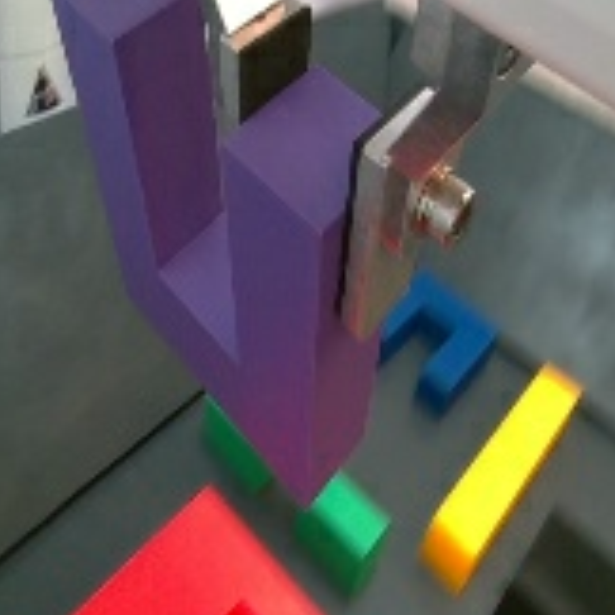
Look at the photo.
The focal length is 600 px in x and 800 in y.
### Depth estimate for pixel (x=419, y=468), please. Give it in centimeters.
52.0 cm

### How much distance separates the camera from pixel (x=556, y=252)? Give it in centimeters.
63.0 cm

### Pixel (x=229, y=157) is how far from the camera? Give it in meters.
0.132 m

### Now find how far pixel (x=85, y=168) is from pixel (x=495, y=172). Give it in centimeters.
43.2 cm

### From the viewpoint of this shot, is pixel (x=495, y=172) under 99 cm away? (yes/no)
Yes

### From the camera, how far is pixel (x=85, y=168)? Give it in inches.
18.5 in

